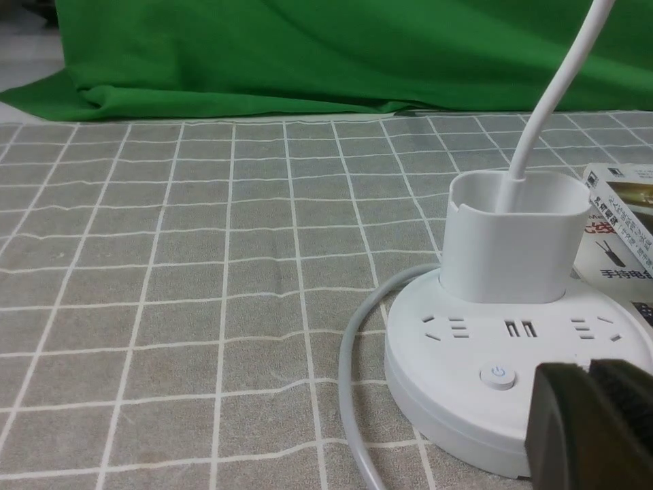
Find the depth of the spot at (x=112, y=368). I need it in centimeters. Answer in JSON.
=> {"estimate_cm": 33}
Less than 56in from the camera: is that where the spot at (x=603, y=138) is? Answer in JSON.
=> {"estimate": true}
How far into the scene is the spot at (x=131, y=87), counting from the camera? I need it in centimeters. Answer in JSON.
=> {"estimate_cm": 63}
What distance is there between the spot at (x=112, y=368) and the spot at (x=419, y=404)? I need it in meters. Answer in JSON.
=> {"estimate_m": 0.16}
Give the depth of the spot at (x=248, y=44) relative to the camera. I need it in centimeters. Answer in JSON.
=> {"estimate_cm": 61}
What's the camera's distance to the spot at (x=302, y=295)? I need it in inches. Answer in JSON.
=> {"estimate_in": 15}
